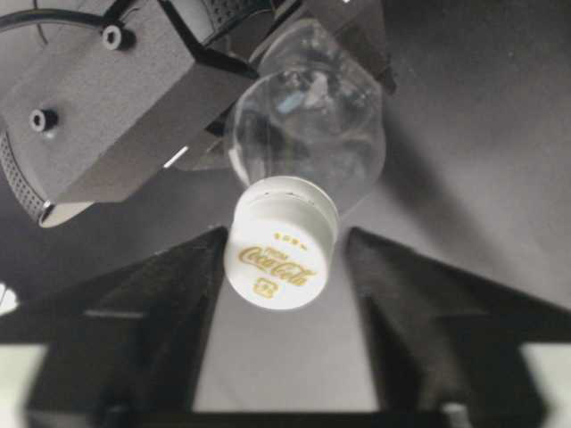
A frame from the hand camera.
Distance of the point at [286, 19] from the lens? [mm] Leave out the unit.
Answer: 228
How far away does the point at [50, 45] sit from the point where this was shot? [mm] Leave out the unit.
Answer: 140
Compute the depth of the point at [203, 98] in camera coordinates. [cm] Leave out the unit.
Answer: 14.3
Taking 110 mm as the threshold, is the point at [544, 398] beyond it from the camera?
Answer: no
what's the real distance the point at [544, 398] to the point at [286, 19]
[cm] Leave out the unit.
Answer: 18.5
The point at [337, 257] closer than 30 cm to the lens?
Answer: no
